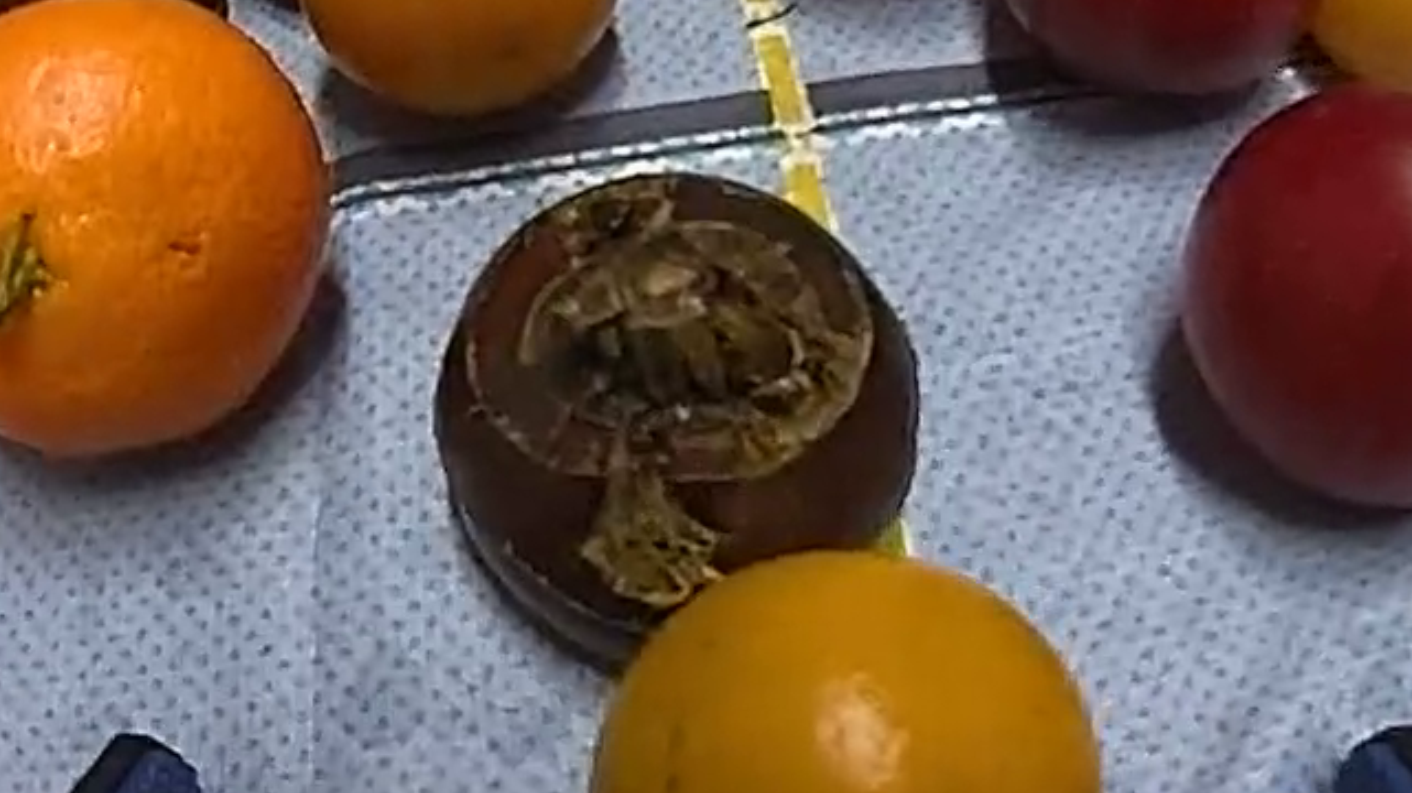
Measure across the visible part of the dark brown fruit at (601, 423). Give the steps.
True span ≈ 4.0 cm
Endpoints: (450, 494), (880, 295)
Span in the image = sqrt((880 - 450)^2 + (494 - 295)^2) = 474 px
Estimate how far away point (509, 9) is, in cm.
13.5
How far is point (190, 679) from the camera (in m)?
0.12
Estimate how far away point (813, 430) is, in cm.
10.8
